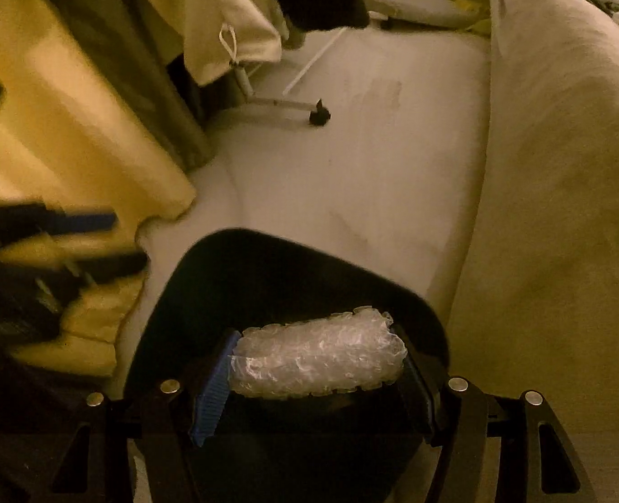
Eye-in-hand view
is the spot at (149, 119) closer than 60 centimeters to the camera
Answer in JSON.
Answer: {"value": true}
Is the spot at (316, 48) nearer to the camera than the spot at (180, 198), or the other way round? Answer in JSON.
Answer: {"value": "spot at (180, 198)"}
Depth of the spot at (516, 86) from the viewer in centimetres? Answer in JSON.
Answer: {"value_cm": 30.7}
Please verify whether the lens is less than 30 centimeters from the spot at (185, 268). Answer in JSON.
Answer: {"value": true}
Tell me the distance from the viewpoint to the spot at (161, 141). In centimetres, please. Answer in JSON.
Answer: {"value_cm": 49.5}
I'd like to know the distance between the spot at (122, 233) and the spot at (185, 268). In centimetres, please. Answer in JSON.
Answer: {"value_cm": 41.7}
